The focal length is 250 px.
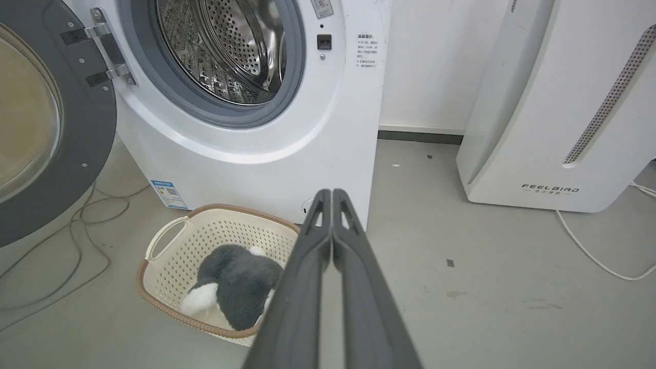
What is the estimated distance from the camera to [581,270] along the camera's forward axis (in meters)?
0.59

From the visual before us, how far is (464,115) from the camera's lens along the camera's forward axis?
924 mm

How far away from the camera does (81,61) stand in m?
0.42

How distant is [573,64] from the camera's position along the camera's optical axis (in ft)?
1.49

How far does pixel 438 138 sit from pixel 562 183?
43.7 centimetres

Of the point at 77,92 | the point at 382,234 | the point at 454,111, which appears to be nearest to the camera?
the point at 77,92

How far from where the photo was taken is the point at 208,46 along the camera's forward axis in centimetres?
77.7

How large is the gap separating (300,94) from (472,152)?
558 mm

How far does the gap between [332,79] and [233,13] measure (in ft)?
1.70

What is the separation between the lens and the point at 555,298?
0.55 m

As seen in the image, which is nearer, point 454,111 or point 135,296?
point 135,296

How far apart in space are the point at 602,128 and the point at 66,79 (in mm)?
1048

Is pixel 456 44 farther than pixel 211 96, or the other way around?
pixel 456 44

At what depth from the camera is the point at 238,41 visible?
2.557ft

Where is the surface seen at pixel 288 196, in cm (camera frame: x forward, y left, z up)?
(62.3, 9.3, -3.6)

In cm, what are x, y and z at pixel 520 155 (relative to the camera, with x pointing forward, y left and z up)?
(61.0, -47.7, 6.5)

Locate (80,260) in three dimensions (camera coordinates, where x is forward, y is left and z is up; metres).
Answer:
(0.671, 0.683, -0.220)

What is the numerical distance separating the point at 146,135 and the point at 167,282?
336mm

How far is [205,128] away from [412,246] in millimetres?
584

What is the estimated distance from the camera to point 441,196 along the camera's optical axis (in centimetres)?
80.1

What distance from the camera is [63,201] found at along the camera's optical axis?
0.46 m

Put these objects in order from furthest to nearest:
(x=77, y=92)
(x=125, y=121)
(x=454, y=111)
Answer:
(x=454, y=111), (x=125, y=121), (x=77, y=92)
